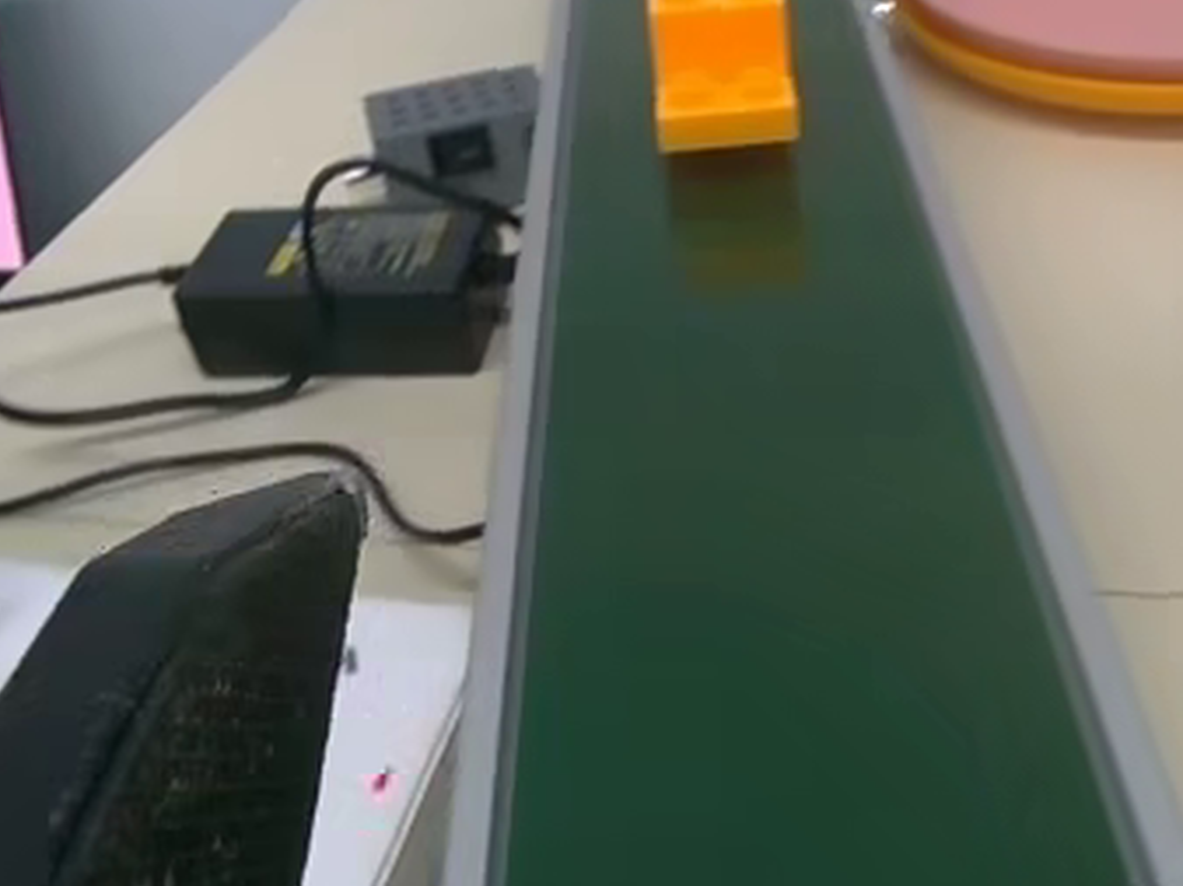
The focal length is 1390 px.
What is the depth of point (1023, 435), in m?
0.252
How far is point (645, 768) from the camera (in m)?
0.198
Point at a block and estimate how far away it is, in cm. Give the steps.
Position in the image: (722, 47)
Edges: (648, 55), (794, 40)
Size in pixels = sqrt((794 - 648)^2 + (55 - 40)^2) = 147 px
Actual size: about 3.7 cm
Depth = focal length * actual size / size in pixels = 1390 * 3.7 / 147 = 35.0 cm
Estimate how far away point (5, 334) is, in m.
0.455
